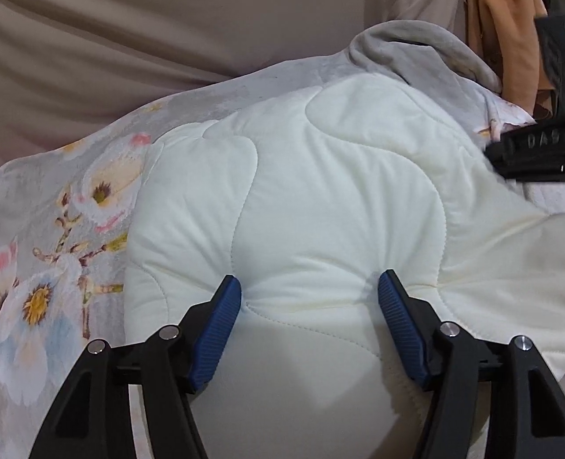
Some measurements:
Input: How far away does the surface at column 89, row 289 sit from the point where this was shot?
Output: The camera's distance to the surface at column 89, row 289 comes out to 0.232 meters.
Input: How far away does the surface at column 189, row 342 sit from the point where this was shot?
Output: The camera's distance to the surface at column 189, row 342 comes out to 0.080 meters.
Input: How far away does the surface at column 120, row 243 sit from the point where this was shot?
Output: The camera's distance to the surface at column 120, row 243 comes out to 0.271 meters.
